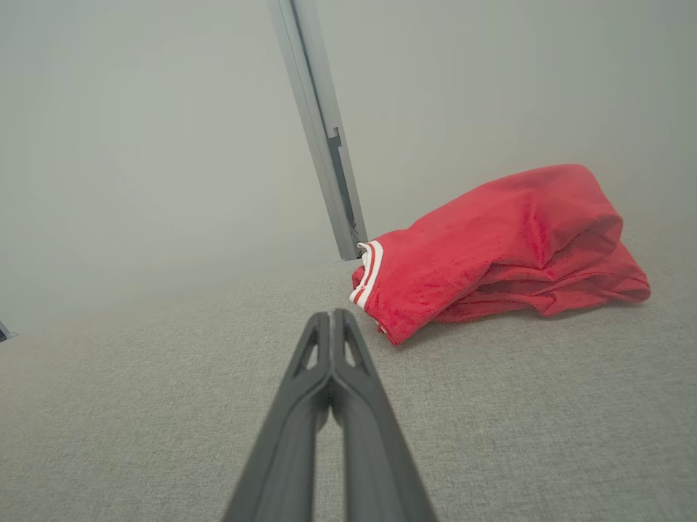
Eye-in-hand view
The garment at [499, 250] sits 9.8 inches from the camera.
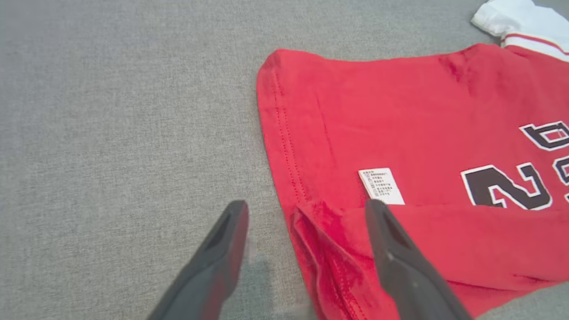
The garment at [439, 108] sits 9.4 inches from the camera.
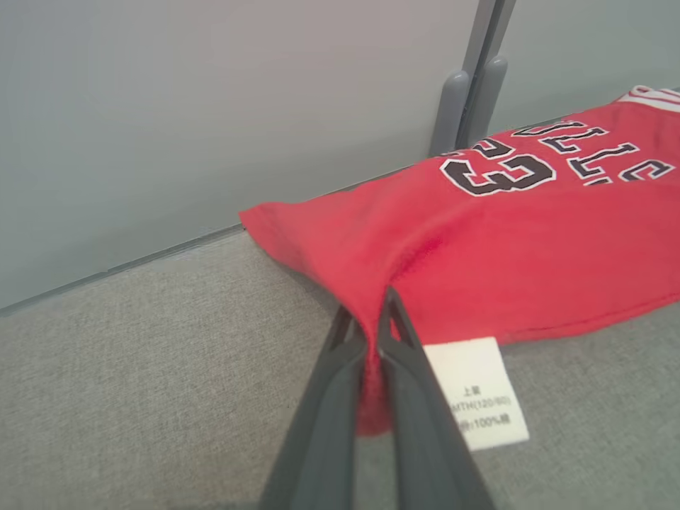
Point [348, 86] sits 16.5 inches from the camera.
